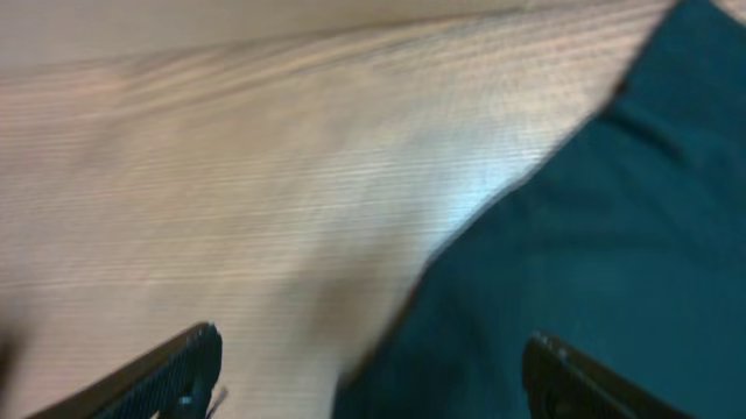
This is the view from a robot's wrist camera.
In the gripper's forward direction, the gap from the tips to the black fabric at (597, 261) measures 11 centimeters.
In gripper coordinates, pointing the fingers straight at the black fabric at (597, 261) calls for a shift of 13 centimeters right and 5 centimeters down.
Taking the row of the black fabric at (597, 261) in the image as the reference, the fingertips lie below it.
